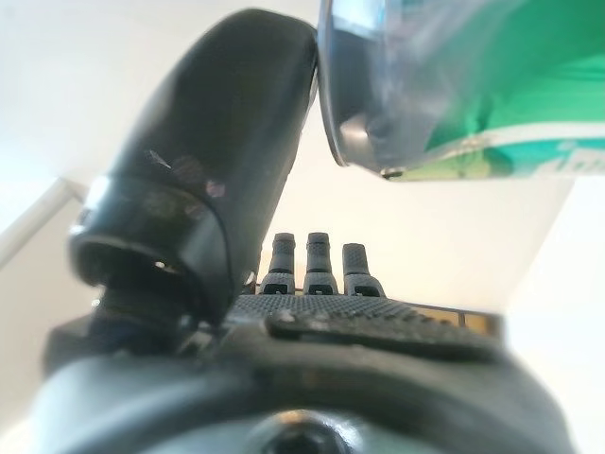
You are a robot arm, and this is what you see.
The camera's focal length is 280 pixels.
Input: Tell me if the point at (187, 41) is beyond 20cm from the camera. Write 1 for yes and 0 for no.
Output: 1
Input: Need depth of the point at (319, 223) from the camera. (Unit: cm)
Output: 42.6cm
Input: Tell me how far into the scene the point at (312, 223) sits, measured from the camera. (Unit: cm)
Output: 43.0cm
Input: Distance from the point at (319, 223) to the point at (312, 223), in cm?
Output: 1.0cm
